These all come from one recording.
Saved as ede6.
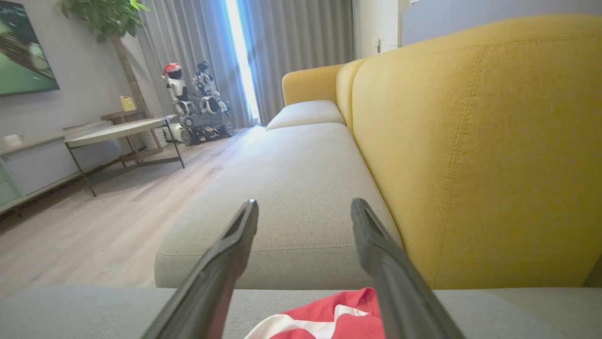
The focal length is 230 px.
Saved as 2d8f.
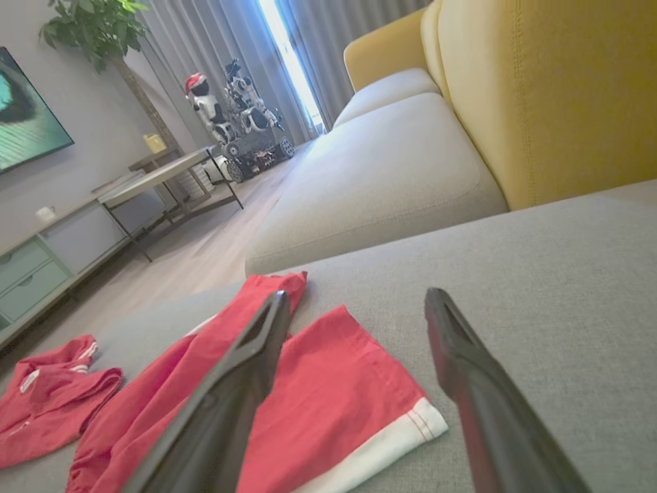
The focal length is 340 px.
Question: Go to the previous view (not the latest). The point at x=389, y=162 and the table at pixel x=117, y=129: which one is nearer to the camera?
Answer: The point at x=389, y=162

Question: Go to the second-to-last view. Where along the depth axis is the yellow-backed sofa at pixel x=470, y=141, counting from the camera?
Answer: 31 cm

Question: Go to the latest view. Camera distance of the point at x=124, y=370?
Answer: 46 cm

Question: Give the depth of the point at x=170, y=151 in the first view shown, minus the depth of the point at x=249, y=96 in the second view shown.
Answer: -52 cm

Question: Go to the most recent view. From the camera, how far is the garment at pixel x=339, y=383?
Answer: 26 cm

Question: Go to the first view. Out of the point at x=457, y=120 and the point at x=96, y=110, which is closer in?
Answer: The point at x=457, y=120

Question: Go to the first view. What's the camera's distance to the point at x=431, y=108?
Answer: 35 cm

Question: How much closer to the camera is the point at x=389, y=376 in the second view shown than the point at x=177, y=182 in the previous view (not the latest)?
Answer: 161 cm

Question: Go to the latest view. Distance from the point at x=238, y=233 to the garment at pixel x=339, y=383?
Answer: 194 cm

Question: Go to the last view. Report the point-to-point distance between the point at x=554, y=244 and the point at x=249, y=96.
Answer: 356 cm

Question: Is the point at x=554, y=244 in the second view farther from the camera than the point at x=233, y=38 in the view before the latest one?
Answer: No

